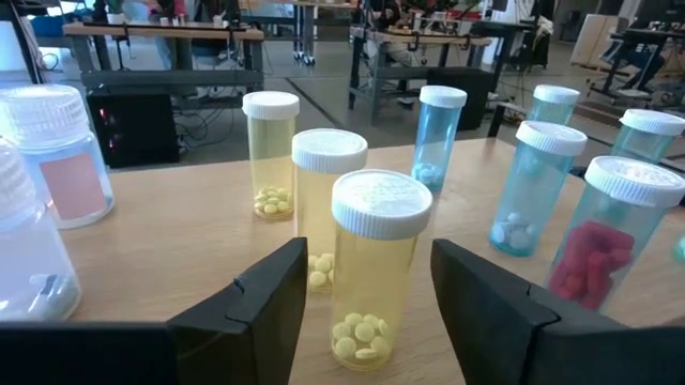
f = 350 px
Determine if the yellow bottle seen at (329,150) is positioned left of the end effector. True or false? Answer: true
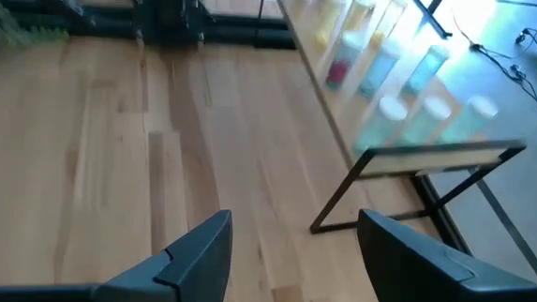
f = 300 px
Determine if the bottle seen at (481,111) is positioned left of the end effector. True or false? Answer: false
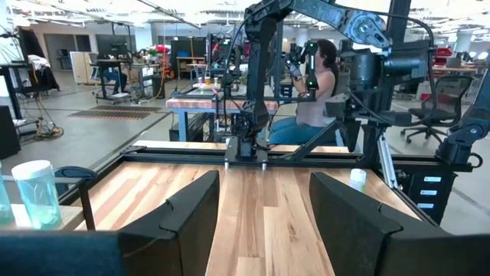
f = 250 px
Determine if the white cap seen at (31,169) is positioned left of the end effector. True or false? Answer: true
